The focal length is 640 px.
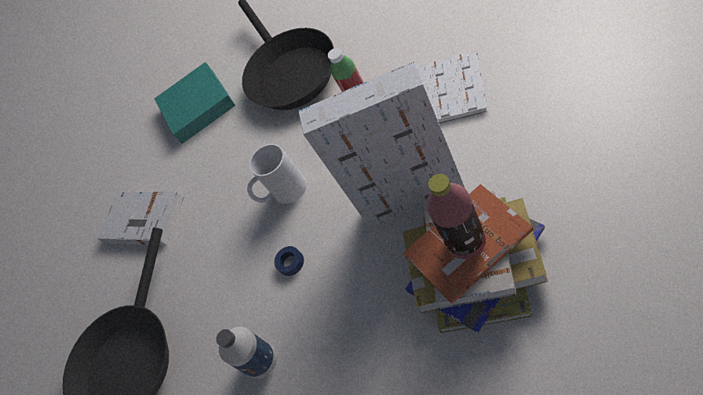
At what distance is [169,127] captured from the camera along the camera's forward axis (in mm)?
1566

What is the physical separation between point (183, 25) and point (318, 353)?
109.7 cm

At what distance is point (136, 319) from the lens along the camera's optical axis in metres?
1.34

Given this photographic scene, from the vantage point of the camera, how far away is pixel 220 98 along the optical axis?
155.4 cm

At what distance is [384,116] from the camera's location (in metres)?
1.01

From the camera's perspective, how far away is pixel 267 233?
135.0cm

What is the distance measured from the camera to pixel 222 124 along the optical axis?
5.139 ft

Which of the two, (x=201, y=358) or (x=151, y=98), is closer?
(x=201, y=358)

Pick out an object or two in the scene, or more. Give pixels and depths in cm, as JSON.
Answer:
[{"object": "bottle", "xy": [455, 217], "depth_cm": 94.4}, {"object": "box", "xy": [381, 144], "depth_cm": 106.7}, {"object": "pan", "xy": [286, 66], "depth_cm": 158.4}]

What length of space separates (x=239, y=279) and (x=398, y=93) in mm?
555

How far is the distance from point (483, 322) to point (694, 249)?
354mm

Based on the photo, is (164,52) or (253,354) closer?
(253,354)

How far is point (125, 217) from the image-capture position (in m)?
1.48

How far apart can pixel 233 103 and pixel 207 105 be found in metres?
0.06

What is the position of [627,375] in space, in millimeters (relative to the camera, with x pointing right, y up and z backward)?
(416, -269, -972)

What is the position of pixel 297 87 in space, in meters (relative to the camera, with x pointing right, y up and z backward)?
(-0.128, 0.262, -1.533)

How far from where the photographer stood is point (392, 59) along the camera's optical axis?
147.5 centimetres

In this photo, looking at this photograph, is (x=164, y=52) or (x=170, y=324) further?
(x=164, y=52)
